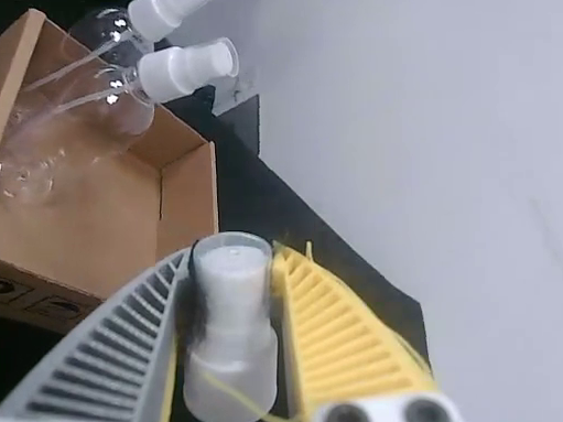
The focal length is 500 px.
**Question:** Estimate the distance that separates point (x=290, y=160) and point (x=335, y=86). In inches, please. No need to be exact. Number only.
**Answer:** 9

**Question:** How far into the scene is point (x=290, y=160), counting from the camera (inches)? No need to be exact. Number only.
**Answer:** 49

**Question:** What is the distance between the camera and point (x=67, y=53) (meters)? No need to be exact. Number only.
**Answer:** 0.28

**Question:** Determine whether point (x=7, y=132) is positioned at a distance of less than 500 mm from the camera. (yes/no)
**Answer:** Yes.

